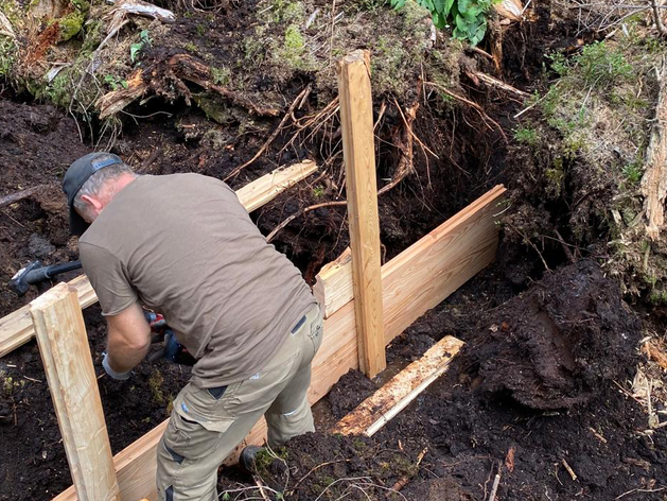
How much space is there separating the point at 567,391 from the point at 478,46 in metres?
2.25

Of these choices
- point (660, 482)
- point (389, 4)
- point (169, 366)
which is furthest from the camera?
point (389, 4)

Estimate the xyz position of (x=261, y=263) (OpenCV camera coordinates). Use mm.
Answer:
(-271, 45, 2596)

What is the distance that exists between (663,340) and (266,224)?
6.87 ft

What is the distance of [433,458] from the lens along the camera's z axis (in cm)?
308

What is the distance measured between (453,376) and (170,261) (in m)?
1.72

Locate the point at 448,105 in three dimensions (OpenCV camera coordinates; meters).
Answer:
(0.70, -0.89, 3.97)

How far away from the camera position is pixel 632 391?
10.0ft

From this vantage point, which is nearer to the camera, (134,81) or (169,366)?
(169,366)

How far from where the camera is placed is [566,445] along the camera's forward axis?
3.01 m

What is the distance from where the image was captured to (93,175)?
2475 mm

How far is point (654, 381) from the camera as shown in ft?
10.1

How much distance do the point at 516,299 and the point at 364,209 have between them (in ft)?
3.56

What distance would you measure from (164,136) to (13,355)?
1611 mm

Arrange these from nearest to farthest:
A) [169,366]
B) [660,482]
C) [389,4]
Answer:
1. [660,482]
2. [169,366]
3. [389,4]

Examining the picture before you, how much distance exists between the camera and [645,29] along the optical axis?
12.5 feet

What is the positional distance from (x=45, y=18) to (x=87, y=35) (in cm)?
38

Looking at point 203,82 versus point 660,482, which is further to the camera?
point 203,82

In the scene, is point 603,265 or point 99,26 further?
point 99,26

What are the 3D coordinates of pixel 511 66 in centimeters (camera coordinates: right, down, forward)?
(120, -124, 432)

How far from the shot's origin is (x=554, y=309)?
3.04 metres

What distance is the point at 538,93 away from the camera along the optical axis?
3.84 m

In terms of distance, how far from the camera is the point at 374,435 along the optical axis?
10.6 ft
